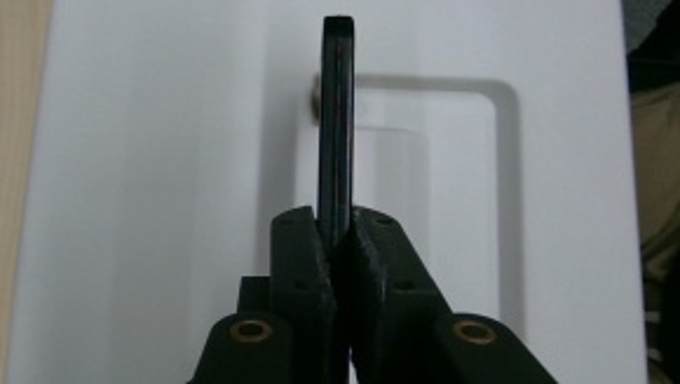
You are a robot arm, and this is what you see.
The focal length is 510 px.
What's the distance to the surface at (x=519, y=286) from the camera position? 6.3 in.
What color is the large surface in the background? White or light grey
Could you check which is nearer to the camera, the surface at (x=298, y=258) or the surface at (x=310, y=188)? The surface at (x=298, y=258).
Determine whether the spot seen at (x=141, y=169) is positioned at a distance of less than 3 in from the camera. (yes/no) No.
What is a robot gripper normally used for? It is used for grasping and holding objects.
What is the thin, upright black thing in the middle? A slim, flat black object seen edge-on
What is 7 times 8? 7 times 8 is 56.
